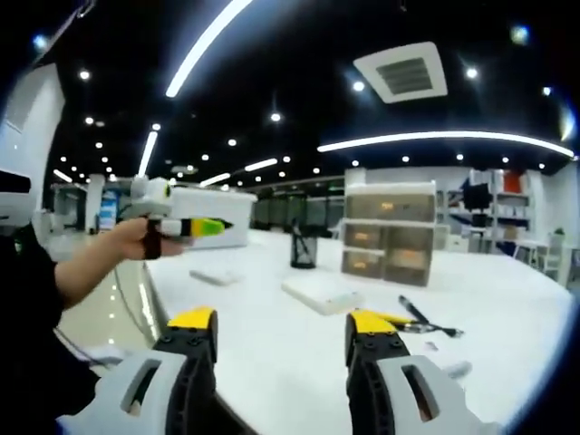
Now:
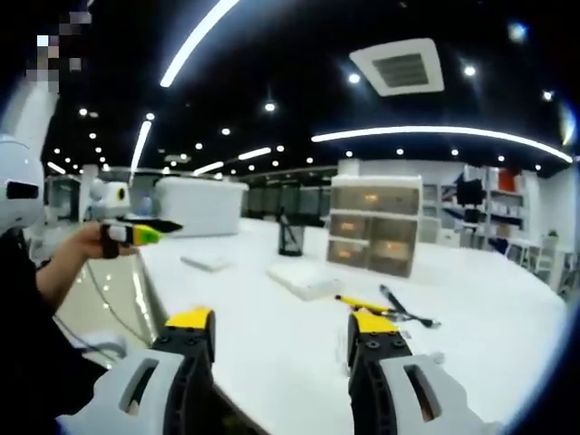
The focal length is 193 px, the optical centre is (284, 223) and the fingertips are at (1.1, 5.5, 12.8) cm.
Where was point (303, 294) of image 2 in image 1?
[321, 308]
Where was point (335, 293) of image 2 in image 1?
[355, 306]
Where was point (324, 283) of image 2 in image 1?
[343, 296]
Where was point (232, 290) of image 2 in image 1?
[245, 306]
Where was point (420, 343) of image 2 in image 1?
[446, 353]
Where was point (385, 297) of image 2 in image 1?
[406, 308]
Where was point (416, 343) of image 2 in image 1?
[442, 354]
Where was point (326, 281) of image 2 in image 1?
[345, 294]
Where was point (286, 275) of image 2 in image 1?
[301, 289]
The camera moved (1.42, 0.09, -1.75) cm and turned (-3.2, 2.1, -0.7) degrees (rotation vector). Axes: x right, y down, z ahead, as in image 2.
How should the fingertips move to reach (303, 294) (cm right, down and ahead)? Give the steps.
Same point in image 1: (321, 308)
Lens distortion: small
With the camera's turn undone = (321, 308) rotated by (3.2, -2.1, 0.7) degrees = (312, 295)
Disparity in x = 312 - 303 = 9 px, too small to triangulate
Depth by eye ≈ 28.9 cm
Right of the camera ≈ 2.9 cm
Down from the camera ≈ 11.1 cm
Offset = (right, down, depth) - fingertips = (2.9, 11.1, 28.9) - (1.1, 5.5, 12.8) = (1.8, 5.6, 16.1) cm
Between the fingers? no
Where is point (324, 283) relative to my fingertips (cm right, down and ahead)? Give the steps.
Same point in image 1: (343, 296)
Lens distortion: small
With the camera's turn undone = (343, 296) rotated by (3.2, -2.1, 0.7) degrees = (333, 284)
Disparity in x = 333 - 324 = 9 px, too small to triangulate
Depth by eye ≈ 32.0 cm
Right of the camera ≈ 7.0 cm
Down from the camera ≈ 10.3 cm
Offset = (right, down, depth) - fingertips = (7.0, 10.3, 32.0) - (1.1, 5.5, 12.8) = (5.9, 4.8, 19.2) cm
Between the fingers? no
